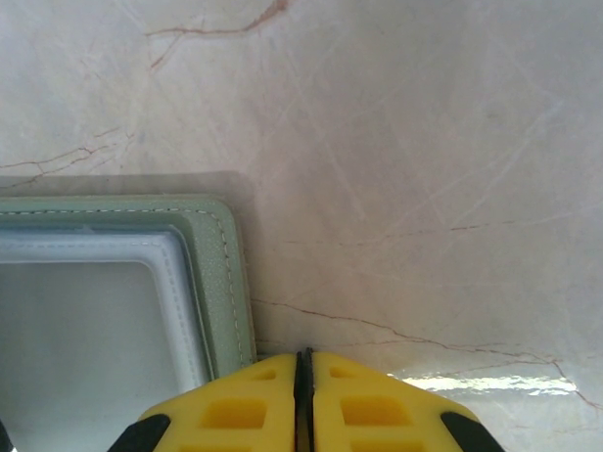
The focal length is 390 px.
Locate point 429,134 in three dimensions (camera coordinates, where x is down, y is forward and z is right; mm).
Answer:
(-16, 67, 22)

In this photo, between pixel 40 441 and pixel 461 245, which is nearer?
pixel 461 245

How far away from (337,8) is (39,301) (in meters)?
0.09

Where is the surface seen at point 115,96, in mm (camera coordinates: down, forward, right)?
(-25, 72, -35)

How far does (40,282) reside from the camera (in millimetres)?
87

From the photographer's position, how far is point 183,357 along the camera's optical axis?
89mm

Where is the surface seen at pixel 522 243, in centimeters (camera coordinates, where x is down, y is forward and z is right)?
(0.3, 7.2, 4.2)

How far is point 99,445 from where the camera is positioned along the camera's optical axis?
0.355 ft

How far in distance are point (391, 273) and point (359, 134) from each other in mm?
29

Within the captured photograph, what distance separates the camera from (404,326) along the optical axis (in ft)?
0.28

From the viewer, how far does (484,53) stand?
0.06m

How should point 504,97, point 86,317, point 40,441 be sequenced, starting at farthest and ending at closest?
point 40,441 → point 86,317 → point 504,97

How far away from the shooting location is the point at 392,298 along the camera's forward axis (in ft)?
0.27

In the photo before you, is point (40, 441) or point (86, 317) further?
point (40, 441)

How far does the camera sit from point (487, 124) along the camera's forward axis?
0.07 metres

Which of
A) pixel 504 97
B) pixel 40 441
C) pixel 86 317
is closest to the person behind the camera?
pixel 504 97

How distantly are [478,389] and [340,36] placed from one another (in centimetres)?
8.1

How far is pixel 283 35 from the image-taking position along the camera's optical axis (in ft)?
0.21

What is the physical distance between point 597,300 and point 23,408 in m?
0.14

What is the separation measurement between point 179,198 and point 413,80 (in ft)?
0.16

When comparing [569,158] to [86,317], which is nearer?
[569,158]

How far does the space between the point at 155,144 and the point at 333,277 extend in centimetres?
4.5

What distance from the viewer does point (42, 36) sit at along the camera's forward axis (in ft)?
0.23
